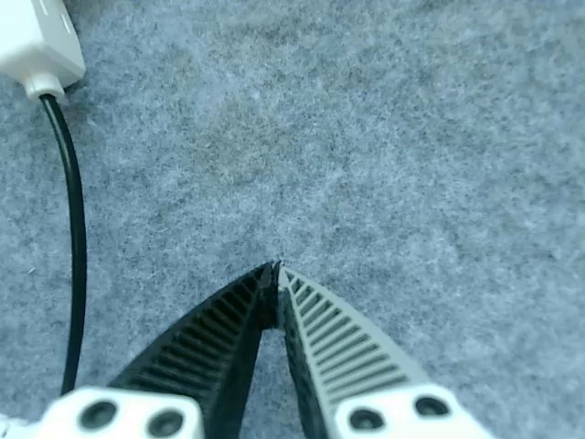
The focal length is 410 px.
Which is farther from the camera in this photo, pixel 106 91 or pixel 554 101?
pixel 106 91

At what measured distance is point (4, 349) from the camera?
0.492 feet

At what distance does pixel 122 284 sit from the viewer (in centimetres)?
14.0

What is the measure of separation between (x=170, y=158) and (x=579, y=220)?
0.403 ft

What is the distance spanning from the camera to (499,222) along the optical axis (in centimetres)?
11.7

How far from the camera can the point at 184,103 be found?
0.448ft

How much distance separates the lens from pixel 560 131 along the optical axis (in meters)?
0.114

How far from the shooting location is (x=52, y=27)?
0.427ft

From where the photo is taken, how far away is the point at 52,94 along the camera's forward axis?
13.0 centimetres

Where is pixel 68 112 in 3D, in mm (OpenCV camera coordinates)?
(-78, -38, 145)

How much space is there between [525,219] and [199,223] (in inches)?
3.82

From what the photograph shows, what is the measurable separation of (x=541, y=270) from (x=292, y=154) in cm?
7.8

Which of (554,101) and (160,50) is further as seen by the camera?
(160,50)

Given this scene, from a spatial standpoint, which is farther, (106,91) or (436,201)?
(106,91)

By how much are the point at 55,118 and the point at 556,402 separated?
167 mm

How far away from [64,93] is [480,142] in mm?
129

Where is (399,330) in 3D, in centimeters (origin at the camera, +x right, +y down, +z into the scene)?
(3.2, 3.2, 12.1)

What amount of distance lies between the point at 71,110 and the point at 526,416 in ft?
0.565

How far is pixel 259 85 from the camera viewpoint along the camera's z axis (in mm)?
132

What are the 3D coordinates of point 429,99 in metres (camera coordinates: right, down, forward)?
(0.040, -0.035, 0.122)

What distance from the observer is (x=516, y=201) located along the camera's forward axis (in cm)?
11.6
